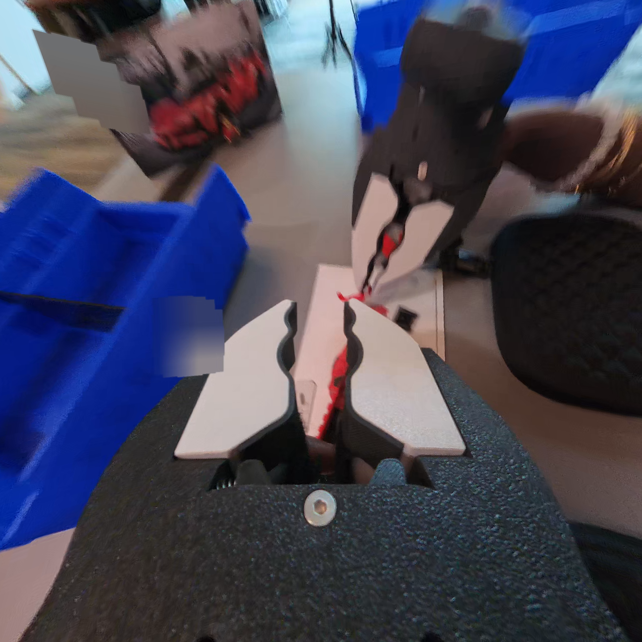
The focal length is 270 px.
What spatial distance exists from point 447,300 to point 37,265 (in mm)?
417

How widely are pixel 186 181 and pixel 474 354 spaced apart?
1.575 ft

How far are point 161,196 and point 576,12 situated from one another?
62.5 centimetres

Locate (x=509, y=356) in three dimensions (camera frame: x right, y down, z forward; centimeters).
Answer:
(14.8, 2.8, 21.2)

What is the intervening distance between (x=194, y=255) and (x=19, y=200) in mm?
208

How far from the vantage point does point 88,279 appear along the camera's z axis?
324mm

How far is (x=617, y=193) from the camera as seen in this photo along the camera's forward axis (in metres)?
0.25

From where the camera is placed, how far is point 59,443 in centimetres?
14.1

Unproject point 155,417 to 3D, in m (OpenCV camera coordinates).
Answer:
(-0.044, 0.026, 0.072)

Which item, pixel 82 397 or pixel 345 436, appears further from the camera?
pixel 82 397

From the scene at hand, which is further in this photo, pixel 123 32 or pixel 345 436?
pixel 123 32

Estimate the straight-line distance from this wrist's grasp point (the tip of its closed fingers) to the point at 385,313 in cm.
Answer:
12.6

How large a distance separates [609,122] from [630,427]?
0.719 ft

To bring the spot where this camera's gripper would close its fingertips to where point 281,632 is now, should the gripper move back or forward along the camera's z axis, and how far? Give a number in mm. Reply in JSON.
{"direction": "back", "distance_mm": 107}

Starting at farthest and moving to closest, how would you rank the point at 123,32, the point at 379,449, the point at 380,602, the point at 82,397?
the point at 123,32 > the point at 82,397 > the point at 379,449 > the point at 380,602

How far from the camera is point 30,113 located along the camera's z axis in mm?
2992

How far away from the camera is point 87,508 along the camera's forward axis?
0.05 meters

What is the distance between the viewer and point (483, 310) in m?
0.24

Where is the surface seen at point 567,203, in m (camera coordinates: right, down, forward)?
(0.266, -0.126, 0.290)

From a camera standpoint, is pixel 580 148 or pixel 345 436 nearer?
pixel 345 436

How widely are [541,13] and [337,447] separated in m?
0.65

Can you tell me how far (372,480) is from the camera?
0.06m

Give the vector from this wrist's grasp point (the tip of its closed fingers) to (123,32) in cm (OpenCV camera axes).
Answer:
(-124.4, -180.5, 155.0)

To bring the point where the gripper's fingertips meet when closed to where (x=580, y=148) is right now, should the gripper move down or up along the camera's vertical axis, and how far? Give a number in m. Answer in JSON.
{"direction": "up", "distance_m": 0.125}

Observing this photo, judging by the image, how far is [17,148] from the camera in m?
2.55

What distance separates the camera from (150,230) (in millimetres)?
337

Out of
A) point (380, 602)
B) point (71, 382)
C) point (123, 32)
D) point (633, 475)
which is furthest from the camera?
point (123, 32)
